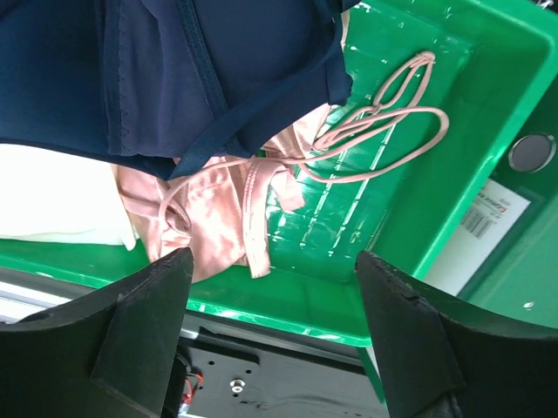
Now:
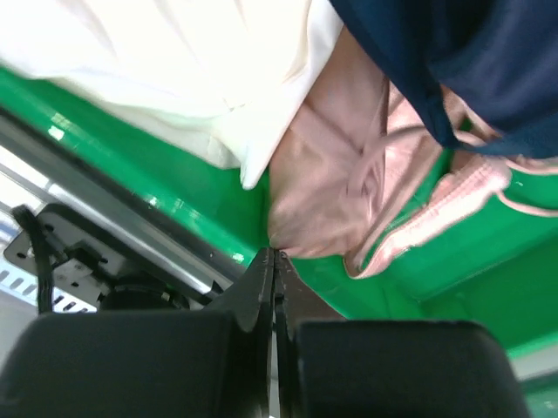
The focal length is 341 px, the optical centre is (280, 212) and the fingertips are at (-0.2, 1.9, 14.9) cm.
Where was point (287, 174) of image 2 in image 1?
[143, 234]
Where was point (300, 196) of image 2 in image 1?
[153, 243]
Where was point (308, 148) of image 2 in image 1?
[140, 216]
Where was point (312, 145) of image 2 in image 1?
[140, 214]
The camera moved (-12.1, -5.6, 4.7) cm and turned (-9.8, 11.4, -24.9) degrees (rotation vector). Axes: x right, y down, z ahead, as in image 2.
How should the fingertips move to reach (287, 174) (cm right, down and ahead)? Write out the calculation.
In image 1: (143, 234)
Lens distortion: small
With the camera's turn undone = (143, 234) rotated by (9.8, -11.4, 24.9) degrees = (72, 93)
Parallax in x = 72 - 287 = -215 px
Pixels from centre = 72 - 280 = -208 px
Depth = (focal length * move right - pixels from centre * move ahead) / parallax = (341 * (-12.1) - (-208) * 4.7) / (-215) = (-4126.1 - (-977.6)) / (-215) = -3148.5 / (-215) = 14.6 cm
Right of the camera = (x - centre x) * depth / focal length = (287 - 280) * 14.6 / 341 = 0.3 cm
Down from the camera = (y - centre y) * depth / focal length = (174 - 212) * 14.6 / 341 = -1.6 cm
From the fingertips = (right, down, depth) - fingertips = (0.3, -1.6, 14.6) - (-0.2, 1.9, 14.9) = (0.5, -3.5, -0.3) cm
Would the fingertips close on that exact spot? no
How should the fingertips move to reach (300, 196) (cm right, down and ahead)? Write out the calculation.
In image 1: (153, 243)
Lens distortion: small
With the camera's turn undone = (153, 243) rotated by (9.8, -11.4, 24.9) degrees = (80, 107)
Parallax in x = 80 - 300 = -220 px
Pixels from centre = 80 - 280 = -200 px
Depth = (focal length * move right - pixels from centre * move ahead) / parallax = (341 * (-12.1) - (-200) * 4.7) / (-220) = (-4126.1 - (-940)) / (-220) = -3186.1 / (-220) = 14.5 cm
Right of the camera = (x - centre x) * depth / focal length = (300 - 280) * 14.5 / 341 = 0.9 cm
Down from the camera = (y - centre y) * depth / focal length = (196 - 212) * 14.5 / 341 = -0.7 cm
From the fingertips = (right, down, depth) - fingertips = (0.9, -0.7, 14.5) - (-0.2, 1.9, 14.9) = (1.1, -2.6, -0.4) cm
Would the fingertips close on that exact spot? no
